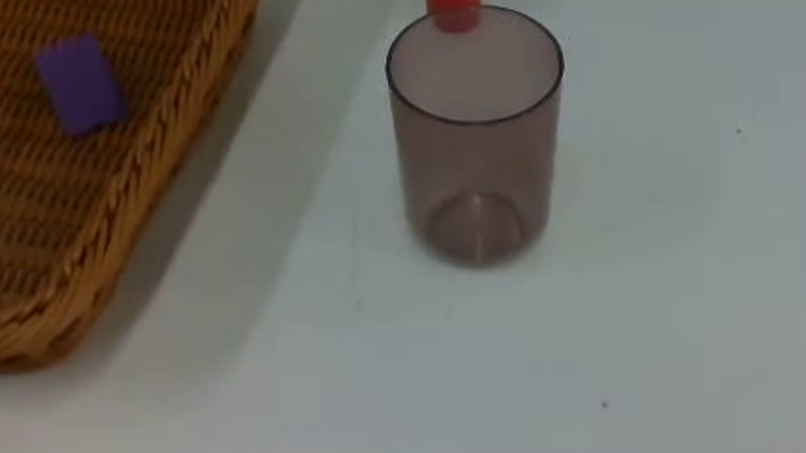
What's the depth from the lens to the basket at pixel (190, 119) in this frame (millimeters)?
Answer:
484 millimeters.
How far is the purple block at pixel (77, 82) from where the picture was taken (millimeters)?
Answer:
523 millimeters.
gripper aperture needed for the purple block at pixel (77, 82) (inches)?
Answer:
1.3 inches.
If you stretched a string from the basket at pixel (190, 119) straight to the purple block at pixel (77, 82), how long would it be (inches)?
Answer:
3.0 inches.
